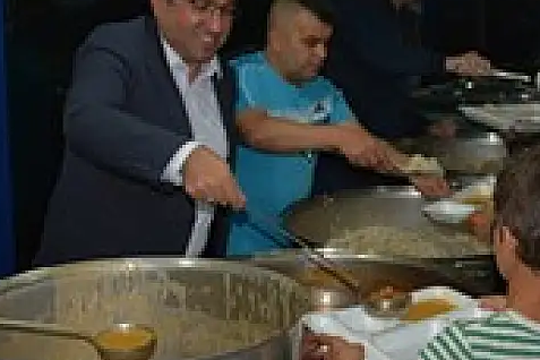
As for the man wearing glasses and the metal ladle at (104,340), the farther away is the man wearing glasses.
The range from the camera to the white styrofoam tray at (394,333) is 10.1 feet.
